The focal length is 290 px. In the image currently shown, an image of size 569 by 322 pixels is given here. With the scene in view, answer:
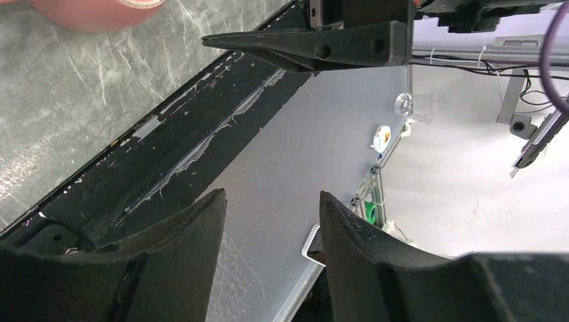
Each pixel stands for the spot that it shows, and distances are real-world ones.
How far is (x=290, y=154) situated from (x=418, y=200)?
4.251ft

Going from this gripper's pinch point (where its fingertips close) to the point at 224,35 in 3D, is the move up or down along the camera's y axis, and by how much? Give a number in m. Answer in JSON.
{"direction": "up", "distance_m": 0.099}

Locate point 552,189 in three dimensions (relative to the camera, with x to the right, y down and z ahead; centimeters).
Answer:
(104.6, 10.4, 111.4)

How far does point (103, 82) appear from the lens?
0.867 ft

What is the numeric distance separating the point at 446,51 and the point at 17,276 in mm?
869

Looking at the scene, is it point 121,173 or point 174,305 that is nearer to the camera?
point 174,305

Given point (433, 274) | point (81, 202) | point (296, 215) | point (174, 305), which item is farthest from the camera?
point (296, 215)

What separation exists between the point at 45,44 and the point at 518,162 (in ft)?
2.480

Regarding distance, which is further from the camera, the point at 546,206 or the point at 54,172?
the point at 546,206

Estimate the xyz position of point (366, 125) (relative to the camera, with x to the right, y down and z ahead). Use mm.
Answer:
(204, -94, 718)

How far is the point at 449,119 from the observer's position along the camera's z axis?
3.384 ft

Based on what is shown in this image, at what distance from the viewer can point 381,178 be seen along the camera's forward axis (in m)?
0.877

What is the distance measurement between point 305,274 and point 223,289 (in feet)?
0.873

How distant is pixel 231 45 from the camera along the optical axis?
0.616 feet

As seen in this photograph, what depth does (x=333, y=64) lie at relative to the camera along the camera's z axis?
196 mm

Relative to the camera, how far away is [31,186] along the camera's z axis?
0.244 m

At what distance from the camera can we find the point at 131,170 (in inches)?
11.95

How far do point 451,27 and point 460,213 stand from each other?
4.855 ft

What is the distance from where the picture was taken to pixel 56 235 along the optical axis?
0.853ft

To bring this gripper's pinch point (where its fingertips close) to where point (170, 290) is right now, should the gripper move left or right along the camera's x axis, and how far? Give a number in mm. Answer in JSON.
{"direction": "left", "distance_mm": 24}

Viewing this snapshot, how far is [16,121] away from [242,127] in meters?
0.235

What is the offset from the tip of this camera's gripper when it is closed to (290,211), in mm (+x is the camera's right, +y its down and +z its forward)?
(19, 76, 407)

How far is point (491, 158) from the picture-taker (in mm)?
1108

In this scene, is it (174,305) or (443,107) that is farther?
(443,107)

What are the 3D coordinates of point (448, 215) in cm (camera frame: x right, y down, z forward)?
(88.5, 28.0, 154.3)

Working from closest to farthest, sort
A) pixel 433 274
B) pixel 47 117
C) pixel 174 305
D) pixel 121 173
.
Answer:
pixel 433 274 → pixel 174 305 → pixel 47 117 → pixel 121 173

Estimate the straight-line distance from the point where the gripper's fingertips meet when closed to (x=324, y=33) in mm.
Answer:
100
